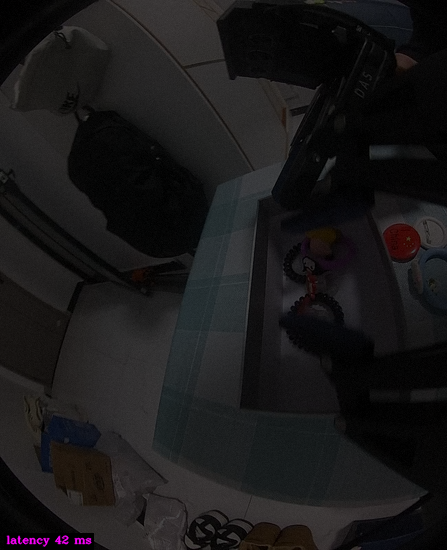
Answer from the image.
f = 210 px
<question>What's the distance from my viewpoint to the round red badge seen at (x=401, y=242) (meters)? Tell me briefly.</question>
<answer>Around 0.149 m.</answer>
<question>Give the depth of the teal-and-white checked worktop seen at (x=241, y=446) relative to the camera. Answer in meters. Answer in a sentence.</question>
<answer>The camera is 0.138 m from the teal-and-white checked worktop seen at (x=241, y=446).</answer>
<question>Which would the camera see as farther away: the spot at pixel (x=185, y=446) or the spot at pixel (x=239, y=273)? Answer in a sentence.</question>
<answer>The spot at pixel (x=239, y=273) is deeper.</answer>
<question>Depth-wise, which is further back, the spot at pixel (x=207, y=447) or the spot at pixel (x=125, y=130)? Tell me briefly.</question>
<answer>The spot at pixel (x=125, y=130), by depth.</answer>
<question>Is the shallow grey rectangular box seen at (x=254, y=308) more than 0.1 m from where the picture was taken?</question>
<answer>yes</answer>
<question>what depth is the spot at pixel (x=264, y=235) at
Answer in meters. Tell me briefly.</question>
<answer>Approximately 0.188 m.</answer>
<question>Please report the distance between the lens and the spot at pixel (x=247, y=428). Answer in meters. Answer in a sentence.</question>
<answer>I'd say 0.147 m.</answer>
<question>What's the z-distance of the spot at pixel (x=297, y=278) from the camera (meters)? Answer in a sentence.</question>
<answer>It's roughly 0.193 m from the lens.</answer>
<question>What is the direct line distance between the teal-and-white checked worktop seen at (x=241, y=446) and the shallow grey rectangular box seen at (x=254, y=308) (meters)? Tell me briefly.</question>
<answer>Around 0.124 m.</answer>
